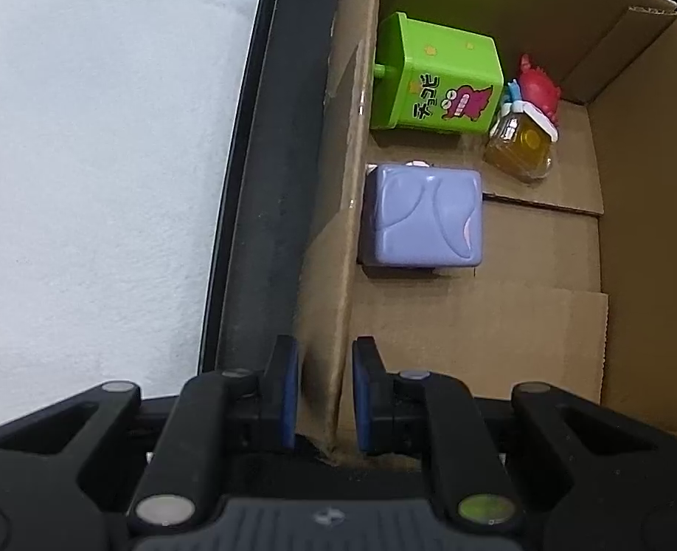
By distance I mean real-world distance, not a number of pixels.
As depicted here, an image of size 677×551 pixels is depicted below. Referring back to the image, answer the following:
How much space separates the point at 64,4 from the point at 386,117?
20.3cm

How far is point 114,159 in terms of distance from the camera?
24.4 centimetres

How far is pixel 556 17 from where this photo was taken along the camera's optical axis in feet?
0.72

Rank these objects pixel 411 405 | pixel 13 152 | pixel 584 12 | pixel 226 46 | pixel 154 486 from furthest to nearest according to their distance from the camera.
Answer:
1. pixel 226 46
2. pixel 13 152
3. pixel 584 12
4. pixel 411 405
5. pixel 154 486

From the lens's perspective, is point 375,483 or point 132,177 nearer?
point 375,483

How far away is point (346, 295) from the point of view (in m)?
0.15

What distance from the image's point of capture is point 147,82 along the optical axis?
0.26 meters

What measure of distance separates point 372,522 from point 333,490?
0.17 meters

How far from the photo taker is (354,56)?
0.17m

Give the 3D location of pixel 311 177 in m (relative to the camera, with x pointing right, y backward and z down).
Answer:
(-0.013, -0.256, -0.046)

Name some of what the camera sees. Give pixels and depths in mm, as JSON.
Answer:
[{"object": "green toy box", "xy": [436, 73], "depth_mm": 215}, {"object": "small amber jar", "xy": [521, 147], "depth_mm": 242}, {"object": "purple cube", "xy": [422, 217], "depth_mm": 206}, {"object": "white-covered table", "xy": [1, 58], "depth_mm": 248}, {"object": "cardboard box", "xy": [665, 206], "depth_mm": 210}, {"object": "tray", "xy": [252, 169], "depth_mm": 252}]

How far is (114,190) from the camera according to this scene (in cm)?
24.0

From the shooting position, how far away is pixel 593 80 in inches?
10.00

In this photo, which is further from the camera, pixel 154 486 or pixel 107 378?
pixel 107 378

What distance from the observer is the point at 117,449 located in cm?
8.2

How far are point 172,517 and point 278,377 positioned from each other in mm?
58

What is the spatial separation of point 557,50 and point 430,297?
5.41 inches

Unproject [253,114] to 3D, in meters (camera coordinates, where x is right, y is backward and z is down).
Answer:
(-0.042, -0.258, -0.078)
